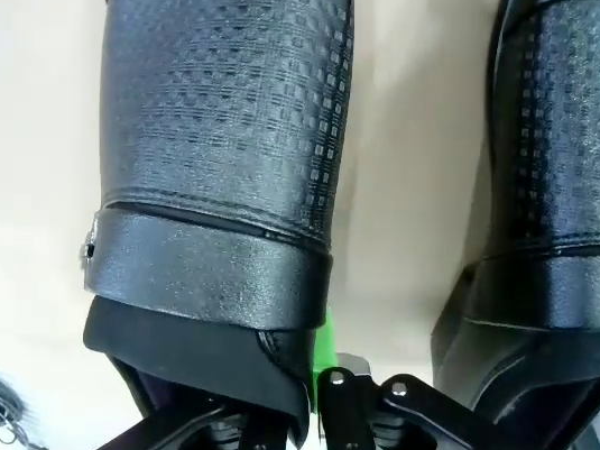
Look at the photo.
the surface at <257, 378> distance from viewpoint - 3.6 in
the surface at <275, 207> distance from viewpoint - 3.6 in
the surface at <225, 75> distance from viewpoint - 3.4 in
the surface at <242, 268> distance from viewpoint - 3.5 in
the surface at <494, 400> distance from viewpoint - 4.3 in
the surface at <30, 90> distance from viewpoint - 6.1 in
